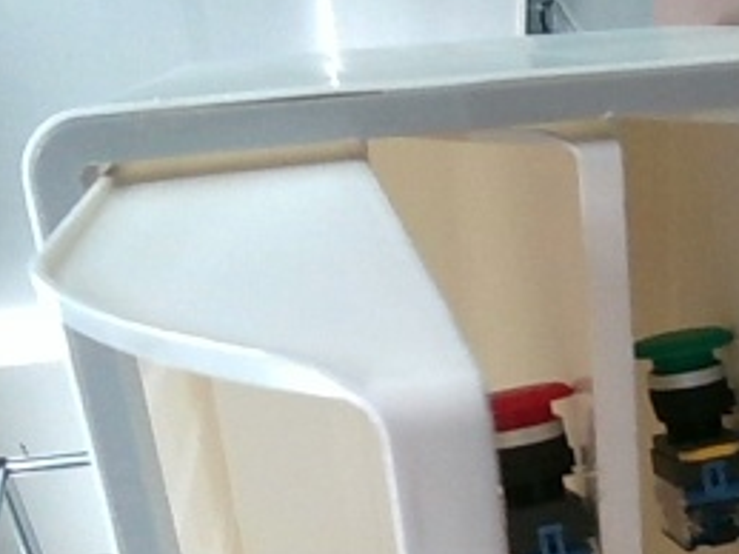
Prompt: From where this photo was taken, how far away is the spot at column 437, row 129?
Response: 27.5 centimetres

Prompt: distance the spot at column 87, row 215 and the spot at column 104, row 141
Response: 3.2 centimetres

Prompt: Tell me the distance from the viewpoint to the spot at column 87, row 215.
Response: 24.4 centimetres

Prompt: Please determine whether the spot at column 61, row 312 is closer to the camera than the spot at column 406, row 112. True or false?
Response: true

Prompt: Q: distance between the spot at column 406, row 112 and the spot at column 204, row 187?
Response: 5.0 centimetres

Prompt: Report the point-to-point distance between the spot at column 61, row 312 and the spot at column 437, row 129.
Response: 11.8 centimetres

